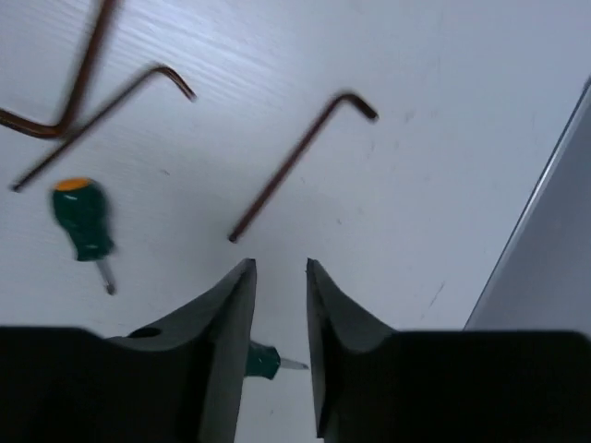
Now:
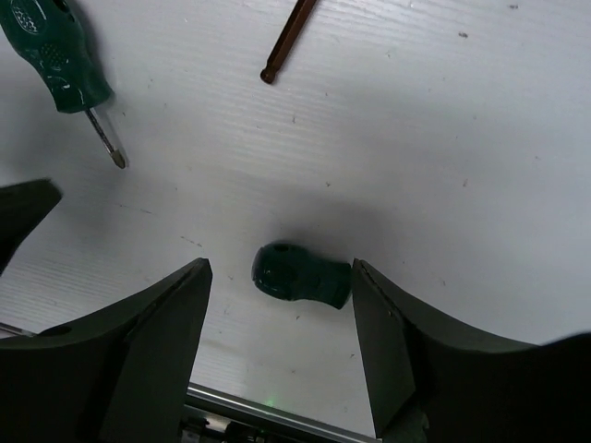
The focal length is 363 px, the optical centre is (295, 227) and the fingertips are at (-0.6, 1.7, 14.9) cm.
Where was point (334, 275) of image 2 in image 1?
[270, 356]
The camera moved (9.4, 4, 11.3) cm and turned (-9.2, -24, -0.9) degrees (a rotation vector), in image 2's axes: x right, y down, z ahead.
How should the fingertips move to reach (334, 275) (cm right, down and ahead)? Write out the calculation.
Same point in image 1: (270, 356)
Lens distortion: small
Without the rotation = (270, 356) rotated by (9.2, 24, 0.9) degrees = (424, 299)
Disparity in x = 424 - 334 = 90 px
Pixels from centre = 424 - 295 = 129 px
Depth = (focal length * move right - pixels from centre * move ahead) / disparity = (363 * 9.4 - 129 * 11.3) / 90 = (3412.2 - 1457.7) / 90 = 1954.5 / 90 = 21.7 cm
Right of the camera = (x - centre x) * depth / focal length = (334 - 295) * 21.7 / 363 = 2.3 cm
Down from the camera = (y - centre y) * depth / focal length = (275 - 227) * 21.7 / 363 = 2.9 cm
Offset = (right, down, depth) - fingertips = (2.3, 2.9, 21.7) - (-0.6, 1.7, 14.9) = (2.9, 1.2, 6.8) cm
Is that point where the fingertips would close? no
